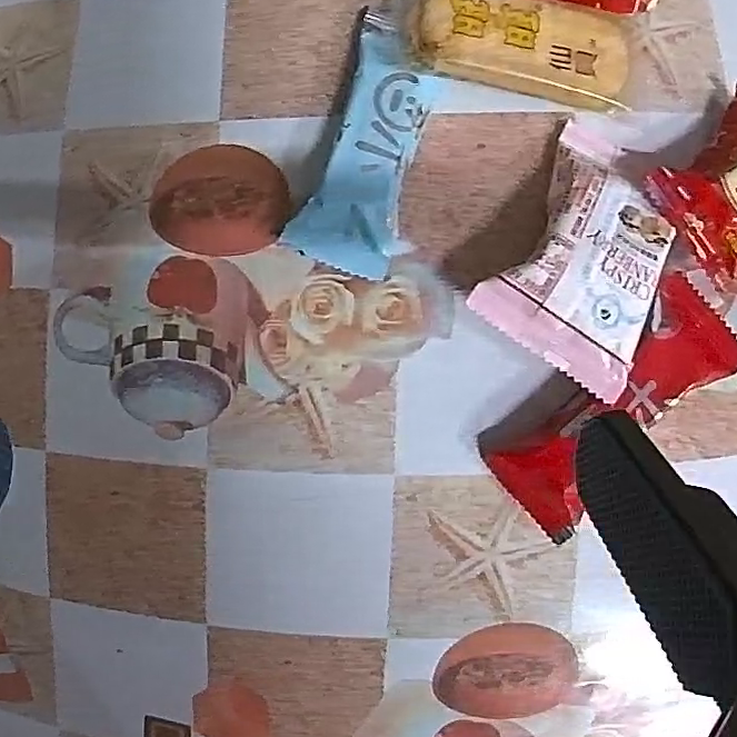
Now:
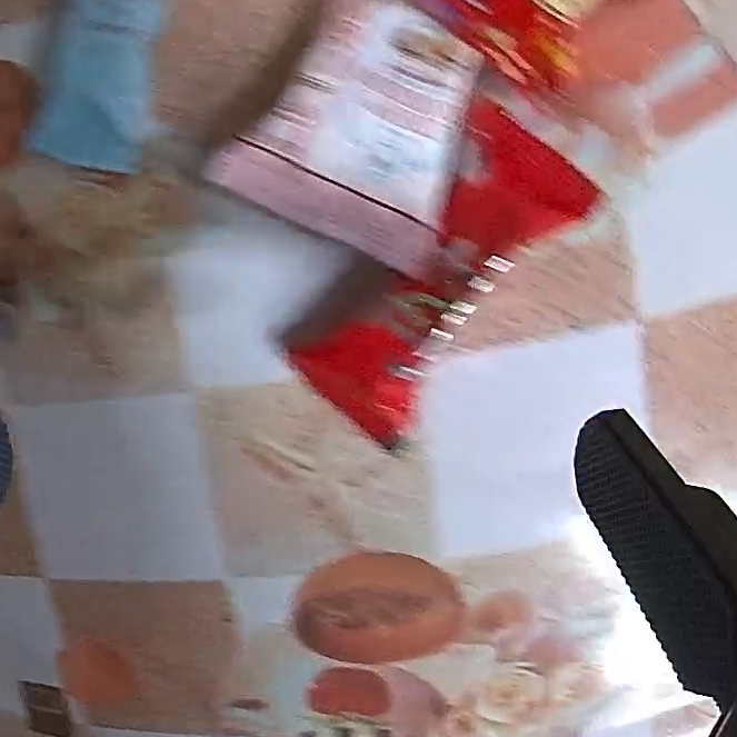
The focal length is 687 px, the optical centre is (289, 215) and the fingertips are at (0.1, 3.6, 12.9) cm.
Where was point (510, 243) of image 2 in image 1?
[680, 387]
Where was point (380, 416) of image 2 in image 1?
[559, 515]
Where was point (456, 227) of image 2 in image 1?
[642, 369]
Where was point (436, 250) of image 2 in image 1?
[628, 386]
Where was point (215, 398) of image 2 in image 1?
[413, 483]
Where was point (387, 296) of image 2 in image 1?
[586, 417]
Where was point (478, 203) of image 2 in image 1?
[660, 352]
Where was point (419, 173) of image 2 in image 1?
[630, 325]
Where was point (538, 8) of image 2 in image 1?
[730, 206]
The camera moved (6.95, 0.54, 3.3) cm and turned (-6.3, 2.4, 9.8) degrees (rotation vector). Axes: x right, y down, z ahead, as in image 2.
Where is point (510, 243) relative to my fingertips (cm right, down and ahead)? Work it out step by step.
Same point in image 1: (680, 387)
Lens distortion: too large to triangulate
Estimated depth: about 16.8 cm
Right of the camera: about 5.6 cm
Down from the camera: about 0.7 cm
From the fingertips = (right, down, depth) - fingertips = (5.6, 0.7, 16.8) - (0.1, 3.6, 12.9) = (5.5, -2.9, 3.9) cm
Would the fingertips close on that exact spot? no
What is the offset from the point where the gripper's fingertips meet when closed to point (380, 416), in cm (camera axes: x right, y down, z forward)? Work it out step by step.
Same point in image 1: (559, 515)
Lens distortion: too large to triangulate
Estimated depth: about 18.0 cm
Right of the camera: about 2.5 cm
Down from the camera: about 5.5 cm
From the fingertips = (right, down, depth) - fingertips = (2.5, 5.5, 18.0) - (0.1, 3.6, 12.9) = (2.4, 1.9, 5.1) cm
Would the fingertips close on that exact spot? no
